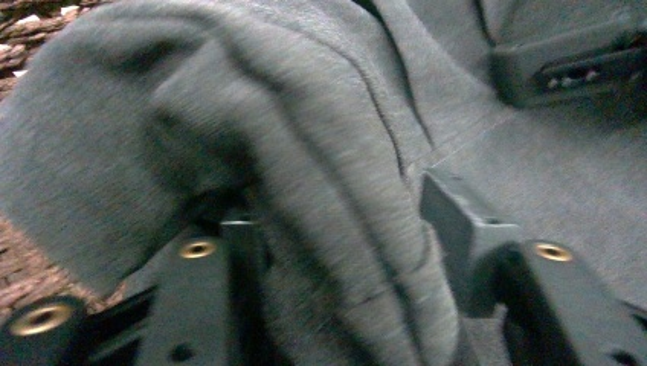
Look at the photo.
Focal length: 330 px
i need the depth for the garment near (x=305, y=153)
approximately 90 mm
Is the point at (x=566, y=78) nearer to the point the photo was taken from than the point at (x=528, y=330)?
nope
Is the point at (x=392, y=258) less than 50 mm from the camera?
nope
Find the depth of the point at (x=286, y=104).
approximately 76 mm
How much distance lies between the garment near (x=305, y=153) and the point at (x=528, y=330), point to point?
approximately 63 mm
what depth is the point at (x=502, y=227) at
approximately 77 mm
